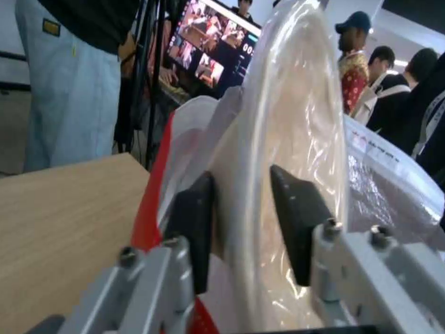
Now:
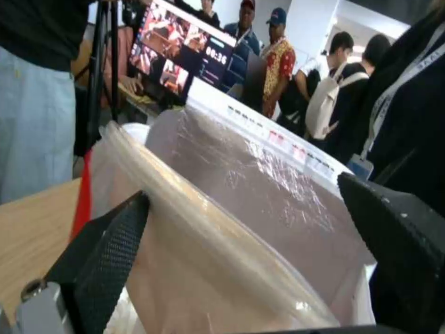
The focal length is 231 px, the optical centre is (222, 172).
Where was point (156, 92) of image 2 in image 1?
[190, 85]
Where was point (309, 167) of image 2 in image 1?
[370, 155]
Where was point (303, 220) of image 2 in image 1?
[359, 211]
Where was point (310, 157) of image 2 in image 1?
[372, 145]
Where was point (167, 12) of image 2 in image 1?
[207, 6]
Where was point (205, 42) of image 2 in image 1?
[242, 38]
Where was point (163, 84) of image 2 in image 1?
[198, 77]
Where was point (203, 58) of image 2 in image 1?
[240, 54]
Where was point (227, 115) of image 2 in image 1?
hidden
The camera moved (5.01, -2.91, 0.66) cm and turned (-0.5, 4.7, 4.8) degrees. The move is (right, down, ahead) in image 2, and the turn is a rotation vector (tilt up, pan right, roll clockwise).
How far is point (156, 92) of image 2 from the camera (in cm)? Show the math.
Same point in image 1: (190, 85)
Lens distortion: small, but non-square pixels can throw off triangulation
Estimated depth ≈ 129.4 cm
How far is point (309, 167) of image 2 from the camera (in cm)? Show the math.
Same point in image 1: (370, 155)
Lens distortion: small
Corrected for the turn = (370, 155) rotated by (0.5, -4.7, -4.8) degrees = (343, 143)
Disparity in x = 343 − 309 = 34 px
Pixels from centre = 343 − 222 = 121 px
Depth = (focal length × move right − pixels from centre × move ahead) / disparity = (231 × 5.01 − 121 × 0.66) / 34 = (1157.31 − 79.86) / 34 = 1077.45 / 34 = 31.7 cm
